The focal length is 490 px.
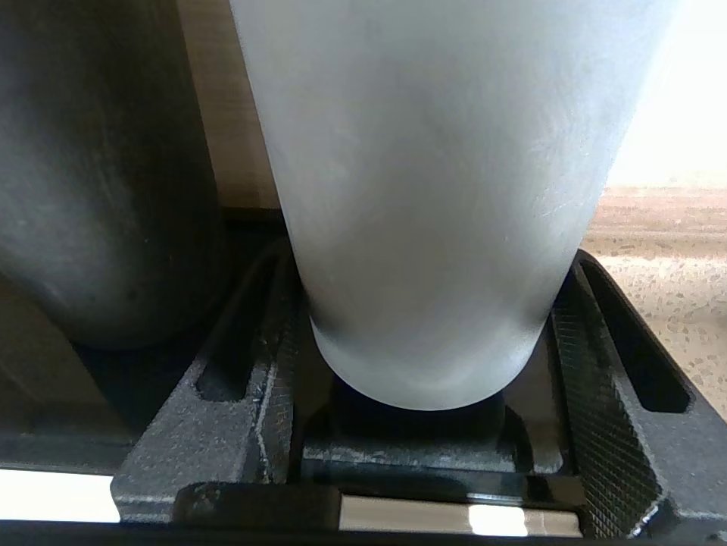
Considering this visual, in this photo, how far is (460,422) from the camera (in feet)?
0.46

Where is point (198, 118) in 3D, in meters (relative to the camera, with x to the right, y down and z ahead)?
(-0.047, -0.044, 0.143)

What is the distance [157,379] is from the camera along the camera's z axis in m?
0.15

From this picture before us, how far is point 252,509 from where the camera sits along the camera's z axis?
6.4 centimetres

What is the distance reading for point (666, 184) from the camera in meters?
0.20

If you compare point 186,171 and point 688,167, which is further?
point 688,167

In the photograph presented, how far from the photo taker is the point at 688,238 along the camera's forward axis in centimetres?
21.1

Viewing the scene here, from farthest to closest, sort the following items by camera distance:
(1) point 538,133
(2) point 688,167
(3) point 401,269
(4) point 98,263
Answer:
(2) point 688,167 → (4) point 98,263 → (3) point 401,269 → (1) point 538,133

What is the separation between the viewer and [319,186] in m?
0.08

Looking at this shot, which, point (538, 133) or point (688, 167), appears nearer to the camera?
point (538, 133)

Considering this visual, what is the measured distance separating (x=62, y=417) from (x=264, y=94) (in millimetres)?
121

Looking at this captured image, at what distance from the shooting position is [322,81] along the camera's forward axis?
0.211 feet

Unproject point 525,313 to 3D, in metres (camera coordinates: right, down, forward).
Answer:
(0.033, 0.008, 0.098)

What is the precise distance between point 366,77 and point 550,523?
116 mm

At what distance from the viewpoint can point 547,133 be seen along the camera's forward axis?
64mm

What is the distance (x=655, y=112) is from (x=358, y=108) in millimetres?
160

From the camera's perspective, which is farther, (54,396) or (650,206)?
(650,206)

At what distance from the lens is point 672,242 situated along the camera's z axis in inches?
8.36

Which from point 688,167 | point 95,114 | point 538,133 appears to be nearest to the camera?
point 538,133

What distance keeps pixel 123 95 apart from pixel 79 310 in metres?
0.07

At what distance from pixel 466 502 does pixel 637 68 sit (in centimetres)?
10.7

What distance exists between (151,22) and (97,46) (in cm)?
1.5

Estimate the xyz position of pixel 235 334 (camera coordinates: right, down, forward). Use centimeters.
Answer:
(-2.5, 1.2, 9.9)
